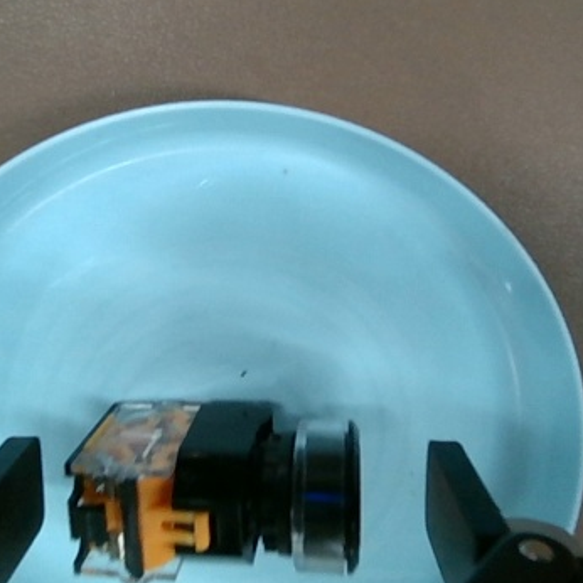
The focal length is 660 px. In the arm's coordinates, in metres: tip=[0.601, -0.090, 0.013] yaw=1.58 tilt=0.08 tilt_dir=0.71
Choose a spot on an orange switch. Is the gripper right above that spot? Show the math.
Orange switch: at (213, 487)
Spot straight below the gripper: (234, 476)
Offset right in the picture ≈ -0.004 m
Offset up in the picture ≈ 0.006 m
Picture right, in the arm's axes = (cos(yaw), sin(yaw)) = (cos(1.58), sin(1.58)) = (-0.009, 1.000)
Picture up, in the arm's axes = (-sin(yaw), cos(yaw)) = (-1.000, -0.009)
Move = offset right × picture right + offset up × picture up = -0.004 × (-0.009, 1.000) + 0.006 × (-1.000, -0.009) = (-0.006, -0.004) m
New position = tip + move = (0.601, -0.090) + (-0.006, -0.004) = (0.595, -0.094) m
Distance to move = √((-0.006)² + (-0.004)²) = 0.007 m
Lined up (within 0.02 m)? 0.007 < 0.02, so yes
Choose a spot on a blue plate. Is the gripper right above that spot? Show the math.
Blue plate: at (219, 240)
Spot straight below the gripper: (234, 476)
Offset right in the picture ≈ -0.001 m
Offset up in the picture ≈ 0.059 m
Picture right, in the arm's axes = (cos(yaw), sin(yaw)) = (cos(1.58), sin(1.58)) = (-0.009, 1.000)
Picture up, in the arm's axes = (-sin(yaw), cos(yaw)) = (-1.000, -0.009)
Move = offset right × picture right + offset up × picture up = -0.001 × (-0.009, 1.000) + 0.059 × (-1.000, -0.009) = (-0.059, -0.002) m
New position = tip + move = (0.601, -0.090) + (-0.059, -0.002) = (0.542, -0.092) m
Distance to move = √((-0.059)² + (-0.002)²) = 0.059 m
Lined up (within 0.02 m)? 0.059 ≥ 0.02, so no
